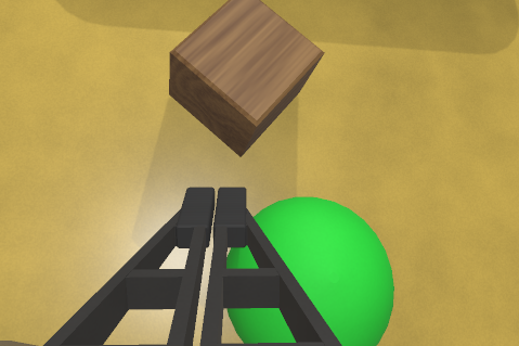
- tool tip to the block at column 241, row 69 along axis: 2.8 cm
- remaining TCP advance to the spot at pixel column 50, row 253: 1.7 cm
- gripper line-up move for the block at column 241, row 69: right by 0.8 cm, up by 3.7 cm
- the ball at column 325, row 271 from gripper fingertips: 4.2 cm
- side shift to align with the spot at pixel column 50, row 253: left by 6.3 cm
